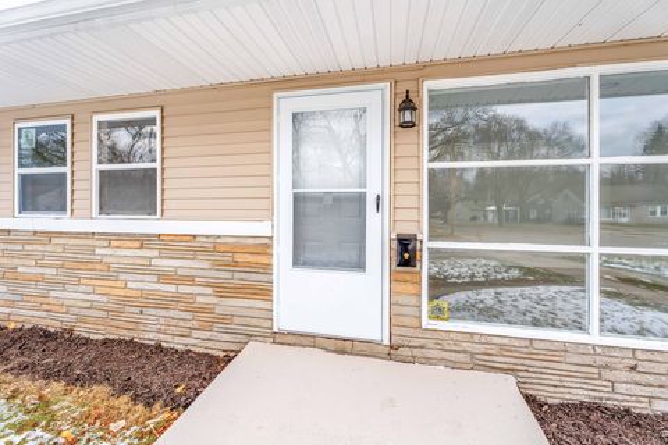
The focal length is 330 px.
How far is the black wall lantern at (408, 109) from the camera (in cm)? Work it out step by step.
Endpoints: (407, 89), (407, 128)
Real span ≈ 30.5 cm
Span in pixels = 128 − 89 = 39 px
Distance = focal length × real span ÷ span in pixels = 330 × 30.5 ÷ 39 = 258.1 cm
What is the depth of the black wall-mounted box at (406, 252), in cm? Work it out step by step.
Endpoints: (406, 233), (406, 267)
Real span ≈ 27.0 cm
Span in pixels = 267 − 233 = 34 px
Distance = focal length × real span ÷ span in pixels = 330 × 27.0 ÷ 34 = 262.1 cm
